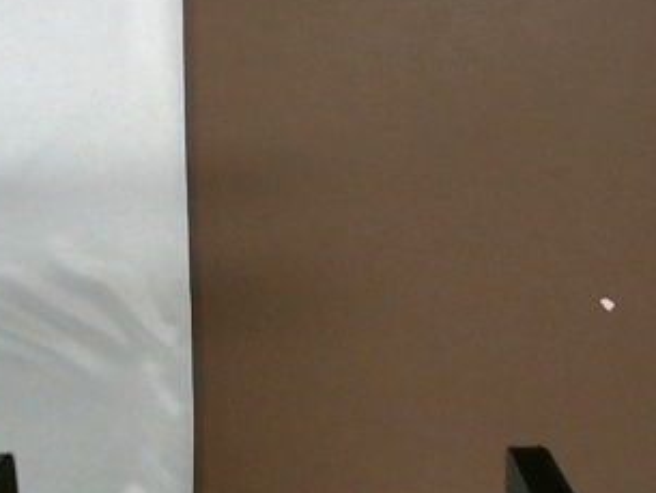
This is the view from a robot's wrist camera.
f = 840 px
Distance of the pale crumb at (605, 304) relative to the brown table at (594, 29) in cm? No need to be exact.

20 centimeters.

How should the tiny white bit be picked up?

Gently, with a precise fingertip pinch.

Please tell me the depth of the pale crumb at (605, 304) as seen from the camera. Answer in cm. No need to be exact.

61 centimeters.

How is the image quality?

It is somewhat soft and grainy, with dim, uneven light on the brown area.

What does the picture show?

A plain brown surface with a shiny, pale sheet along the left, a tiny whitish bit on the right and dark gripper tips at the bottom edge.

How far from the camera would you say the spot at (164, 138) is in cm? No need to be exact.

58 centimeters.

